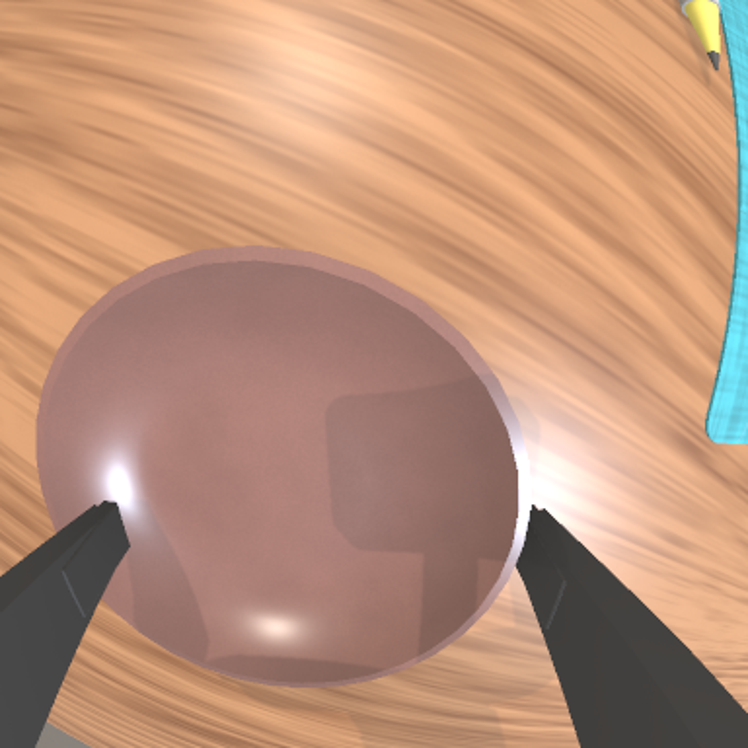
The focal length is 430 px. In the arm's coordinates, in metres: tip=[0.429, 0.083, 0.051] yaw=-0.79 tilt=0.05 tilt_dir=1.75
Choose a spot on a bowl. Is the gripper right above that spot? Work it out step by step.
Bowl: at (287, 464)
Spot straight below the gripper: (316, 511)
Error right in the image ≈ -0.007 m
Error up in the image ≈ 0.016 m
Image right, in the arm's axes = (cos(yaw), sin(yaw)) = (cos(-0.79), sin(-0.79)) = (0.704, -0.710)
Image up, in the arm's axes = (-sin(yaw), cos(yaw)) = (0.710, 0.704)
Move = error right · image right + error up · image up = -0.007 · (0.704, -0.710) + 0.016 · (0.710, 0.704) = (0.006, 0.016) m
Target = tip + move = (0.429, 0.083) + (0.006, 0.016) = (0.435, 0.099) m
Distance to move = √(0.006² + 0.016²) = 0.017 m
Lined up (within 0.02 m)? 0.017 < 0.02, so yes
